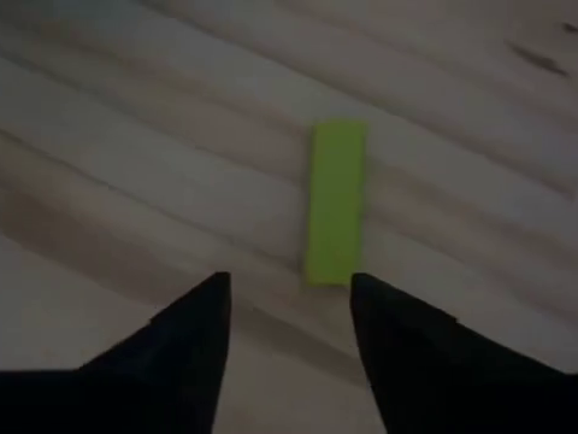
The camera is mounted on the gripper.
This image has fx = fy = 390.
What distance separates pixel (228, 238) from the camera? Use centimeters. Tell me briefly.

Looks like 19.8 centimetres.

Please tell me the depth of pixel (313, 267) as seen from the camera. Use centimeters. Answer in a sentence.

It's 18.4 centimetres away.

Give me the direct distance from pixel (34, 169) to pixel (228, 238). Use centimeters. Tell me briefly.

About 11.5 centimetres, straight-line.

